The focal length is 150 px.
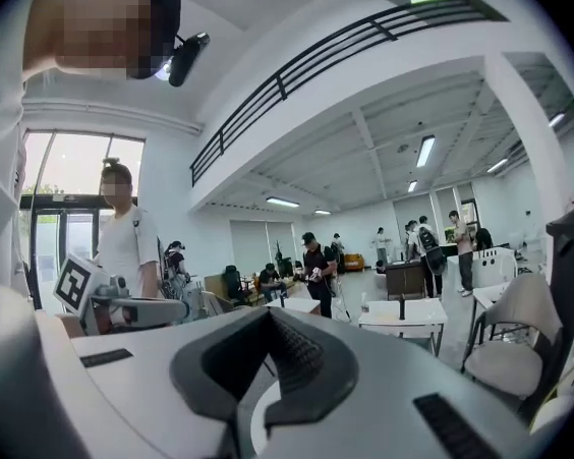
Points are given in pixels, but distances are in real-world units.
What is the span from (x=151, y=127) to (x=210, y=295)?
4782 mm

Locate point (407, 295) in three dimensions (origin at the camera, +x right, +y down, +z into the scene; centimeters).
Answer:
(254.3, 134.9, 267.1)

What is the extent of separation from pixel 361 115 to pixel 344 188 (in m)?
3.049

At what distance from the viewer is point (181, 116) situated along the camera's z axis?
3.225 metres

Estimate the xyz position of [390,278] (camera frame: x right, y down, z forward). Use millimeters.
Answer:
(2203, 1014, 2903)

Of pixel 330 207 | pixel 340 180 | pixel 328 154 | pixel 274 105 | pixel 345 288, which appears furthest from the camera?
pixel 330 207

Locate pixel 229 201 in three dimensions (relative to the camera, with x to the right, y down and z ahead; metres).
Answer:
(-1.589, -0.803, 4.053)

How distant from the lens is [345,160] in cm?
263.0

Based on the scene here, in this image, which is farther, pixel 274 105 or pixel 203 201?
pixel 203 201

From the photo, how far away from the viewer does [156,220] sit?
2926 millimetres

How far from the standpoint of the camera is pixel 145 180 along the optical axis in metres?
2.784

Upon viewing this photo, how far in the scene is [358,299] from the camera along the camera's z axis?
3374 millimetres

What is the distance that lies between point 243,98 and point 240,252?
4.225 meters

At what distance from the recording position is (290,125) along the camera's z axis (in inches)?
60.29

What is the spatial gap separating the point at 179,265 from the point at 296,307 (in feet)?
7.380

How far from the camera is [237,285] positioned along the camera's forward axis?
13.841ft

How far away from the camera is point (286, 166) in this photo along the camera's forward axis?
2777 millimetres

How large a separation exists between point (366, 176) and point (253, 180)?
2811mm

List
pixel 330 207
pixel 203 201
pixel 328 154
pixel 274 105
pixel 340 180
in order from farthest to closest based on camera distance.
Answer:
pixel 330 207, pixel 340 180, pixel 203 201, pixel 328 154, pixel 274 105

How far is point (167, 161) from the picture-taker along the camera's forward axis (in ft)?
10.612

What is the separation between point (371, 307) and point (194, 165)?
4.849 meters

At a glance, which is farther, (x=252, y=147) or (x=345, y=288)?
(x=345, y=288)

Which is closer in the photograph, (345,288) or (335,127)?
(335,127)
